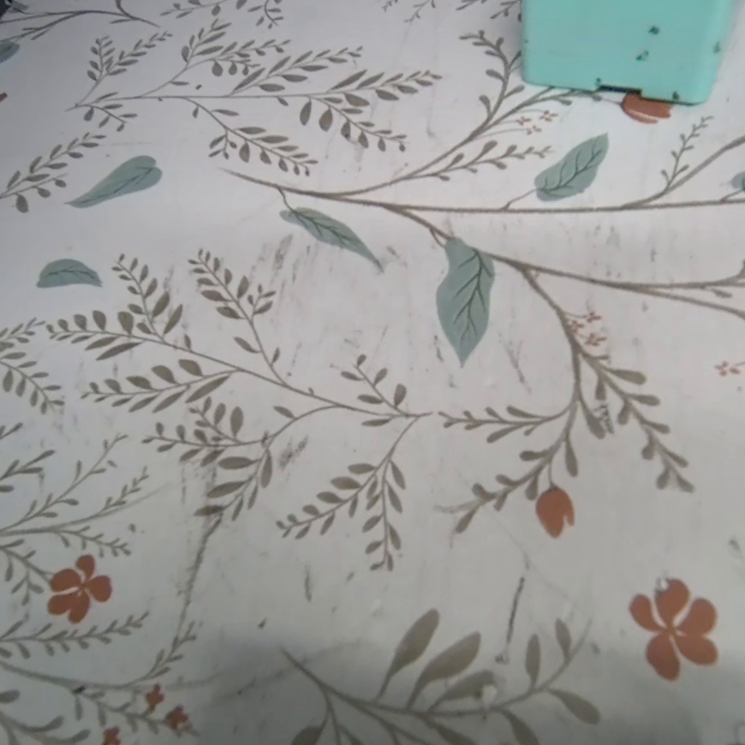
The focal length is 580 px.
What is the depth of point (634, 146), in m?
0.172
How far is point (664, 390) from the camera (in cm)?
13.4
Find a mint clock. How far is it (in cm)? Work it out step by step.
Pixel: (631, 17)
Endpoints: (521, 21), (733, 21)
Size in the image = 733 − 521 = 212 px
Physical size ≈ 5.9 cm
Depth = focal length × physical size / size in the image = 580 × 5.9 / 212 = 16.1 cm
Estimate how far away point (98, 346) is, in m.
0.163
